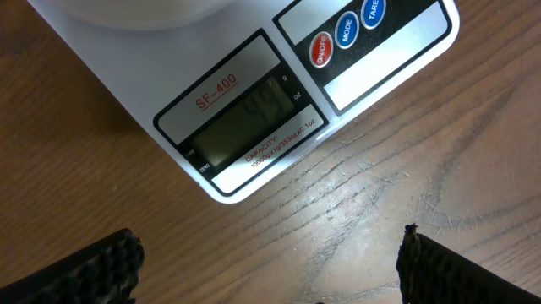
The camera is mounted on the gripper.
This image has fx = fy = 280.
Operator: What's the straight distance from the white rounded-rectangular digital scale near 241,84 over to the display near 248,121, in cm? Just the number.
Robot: 1.8
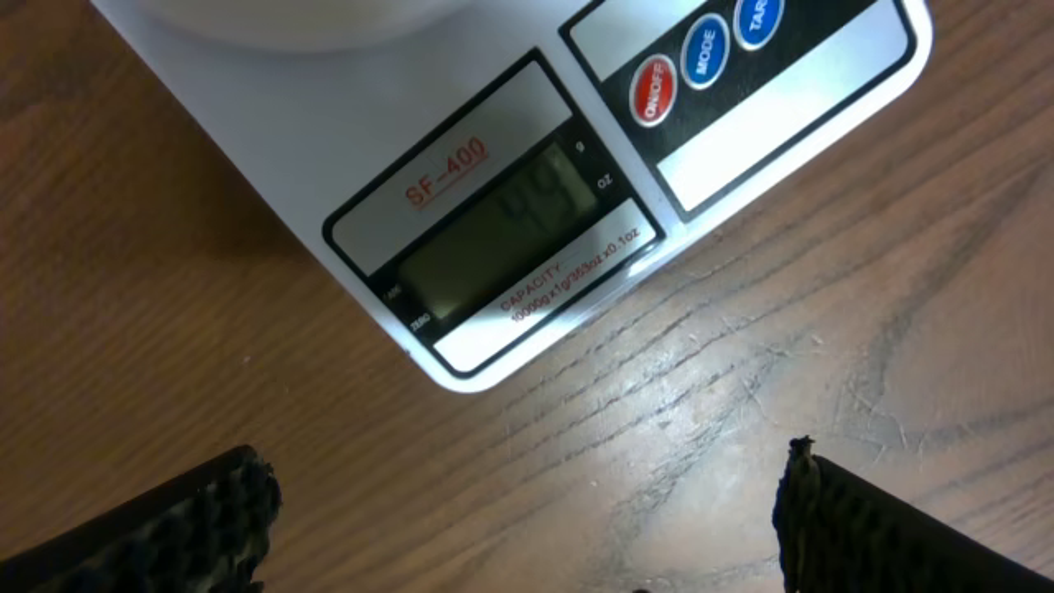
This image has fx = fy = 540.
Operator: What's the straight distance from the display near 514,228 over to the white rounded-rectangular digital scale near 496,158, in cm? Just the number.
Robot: 1.8
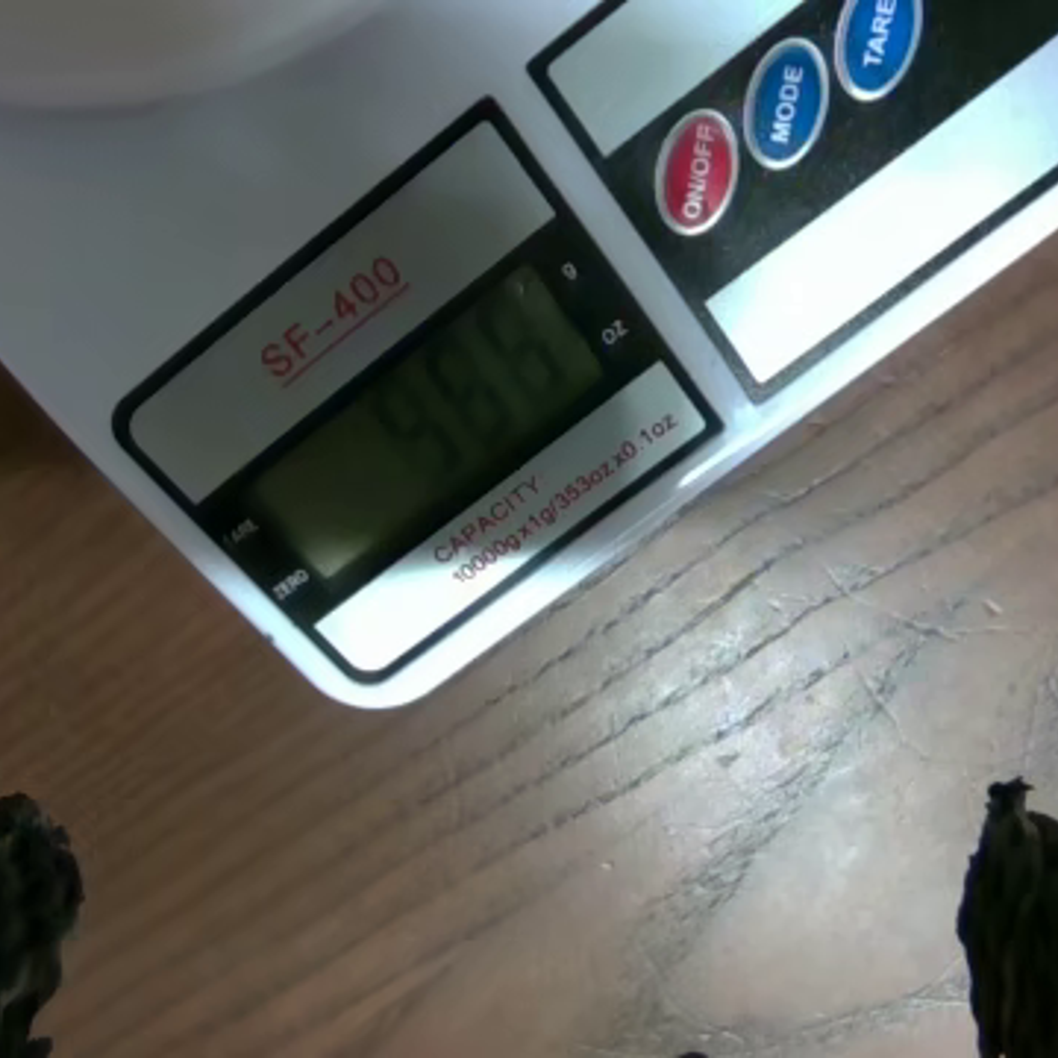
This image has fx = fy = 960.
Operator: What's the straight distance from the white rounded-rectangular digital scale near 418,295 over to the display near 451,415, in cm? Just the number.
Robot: 1.7
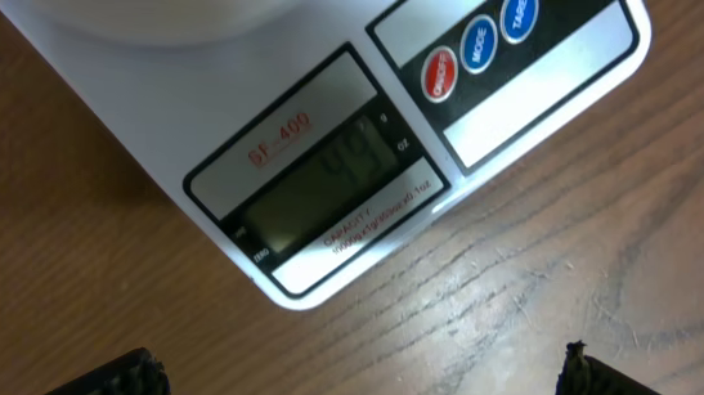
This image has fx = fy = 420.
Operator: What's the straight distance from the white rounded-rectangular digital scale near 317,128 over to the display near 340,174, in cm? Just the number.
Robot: 1.6
